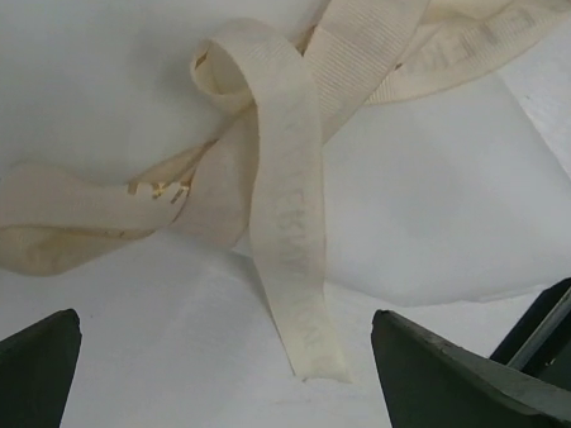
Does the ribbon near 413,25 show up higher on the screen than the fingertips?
yes
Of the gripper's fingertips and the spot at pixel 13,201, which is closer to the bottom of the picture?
the gripper's fingertips
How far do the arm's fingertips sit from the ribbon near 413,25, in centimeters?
9.8
